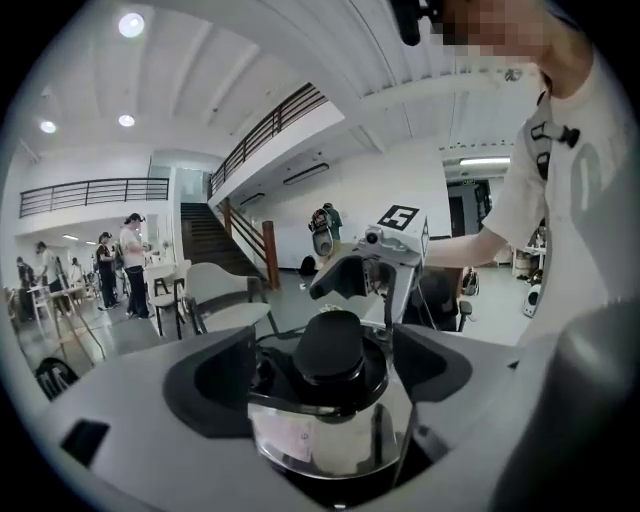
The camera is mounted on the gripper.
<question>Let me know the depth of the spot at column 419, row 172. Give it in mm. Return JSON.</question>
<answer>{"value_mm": 2177}</answer>
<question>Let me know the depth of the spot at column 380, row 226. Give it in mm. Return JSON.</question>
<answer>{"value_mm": 221}</answer>
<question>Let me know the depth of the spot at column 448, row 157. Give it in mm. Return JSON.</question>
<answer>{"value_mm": 2285}</answer>
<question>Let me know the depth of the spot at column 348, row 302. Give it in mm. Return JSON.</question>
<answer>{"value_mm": 1966}</answer>
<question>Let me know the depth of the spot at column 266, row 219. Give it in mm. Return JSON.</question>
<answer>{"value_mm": 4558}</answer>
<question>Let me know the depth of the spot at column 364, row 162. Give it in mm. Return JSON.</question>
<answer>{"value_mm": 2676}</answer>
